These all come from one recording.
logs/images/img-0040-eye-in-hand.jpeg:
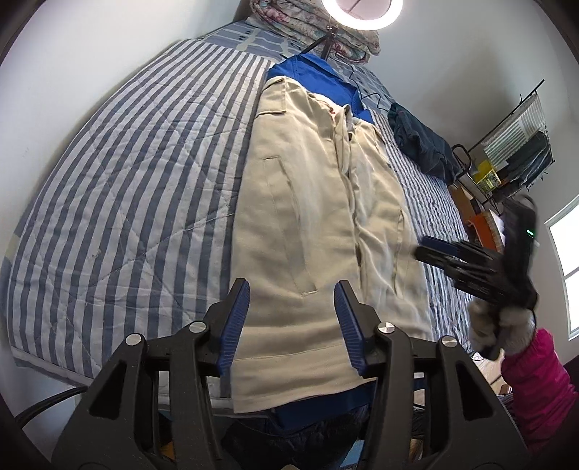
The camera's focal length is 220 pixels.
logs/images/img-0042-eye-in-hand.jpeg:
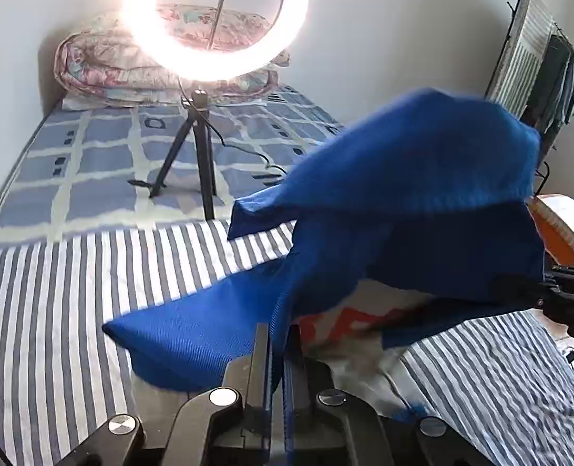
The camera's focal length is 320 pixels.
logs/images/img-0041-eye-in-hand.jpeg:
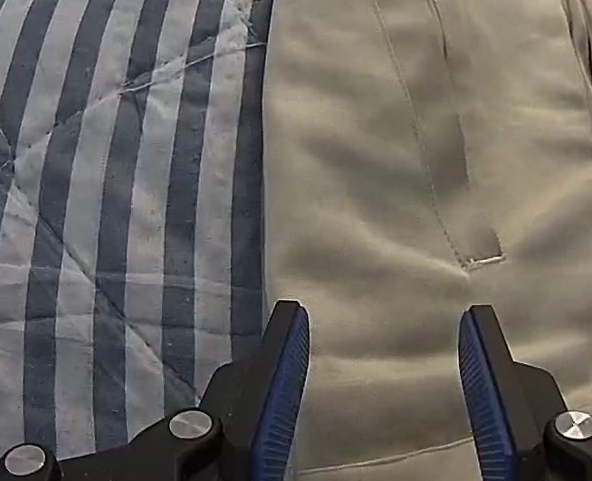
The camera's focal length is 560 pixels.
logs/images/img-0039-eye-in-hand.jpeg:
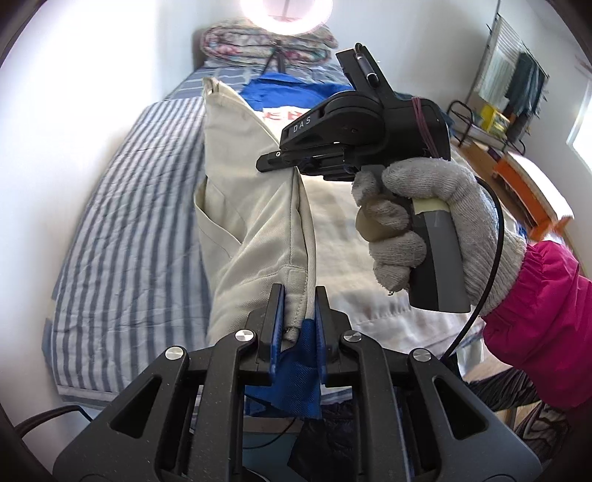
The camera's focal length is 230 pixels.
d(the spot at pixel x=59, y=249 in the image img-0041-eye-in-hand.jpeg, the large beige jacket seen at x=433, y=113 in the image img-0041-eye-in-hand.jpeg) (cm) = 13.1
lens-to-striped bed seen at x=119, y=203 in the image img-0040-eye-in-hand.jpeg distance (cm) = 17.7
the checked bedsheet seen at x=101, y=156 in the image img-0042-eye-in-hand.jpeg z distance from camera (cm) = 59.2
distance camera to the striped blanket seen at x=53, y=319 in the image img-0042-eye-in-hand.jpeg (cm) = 27.9
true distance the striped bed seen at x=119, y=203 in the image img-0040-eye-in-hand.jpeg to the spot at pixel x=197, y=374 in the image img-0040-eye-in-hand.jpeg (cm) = 20.4
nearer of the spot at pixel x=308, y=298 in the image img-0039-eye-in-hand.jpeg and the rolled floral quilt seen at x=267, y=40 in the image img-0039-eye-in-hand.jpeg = spot at pixel x=308, y=298 in the image img-0039-eye-in-hand.jpeg
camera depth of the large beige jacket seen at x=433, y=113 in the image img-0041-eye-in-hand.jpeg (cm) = 18.2
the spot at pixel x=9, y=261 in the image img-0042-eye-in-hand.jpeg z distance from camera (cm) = 30.6
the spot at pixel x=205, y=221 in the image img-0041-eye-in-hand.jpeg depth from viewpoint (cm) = 17.8
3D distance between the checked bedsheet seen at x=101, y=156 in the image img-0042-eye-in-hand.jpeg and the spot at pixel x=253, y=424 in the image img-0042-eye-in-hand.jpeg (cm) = 68.2
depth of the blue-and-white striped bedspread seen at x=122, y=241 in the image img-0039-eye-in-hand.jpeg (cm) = 23.9
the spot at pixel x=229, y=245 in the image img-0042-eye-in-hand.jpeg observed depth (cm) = 47.0
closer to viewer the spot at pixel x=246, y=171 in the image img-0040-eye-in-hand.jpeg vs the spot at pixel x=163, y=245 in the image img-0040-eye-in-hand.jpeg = spot at pixel x=163, y=245 in the image img-0040-eye-in-hand.jpeg
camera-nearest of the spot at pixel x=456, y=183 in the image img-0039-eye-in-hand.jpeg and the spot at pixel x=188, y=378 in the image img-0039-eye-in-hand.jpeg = spot at pixel x=188, y=378 in the image img-0039-eye-in-hand.jpeg
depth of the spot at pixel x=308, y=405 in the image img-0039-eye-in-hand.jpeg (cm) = 8.4
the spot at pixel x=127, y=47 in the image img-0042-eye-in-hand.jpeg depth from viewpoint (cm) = 73.6
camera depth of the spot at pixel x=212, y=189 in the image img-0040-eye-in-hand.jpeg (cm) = 23.4
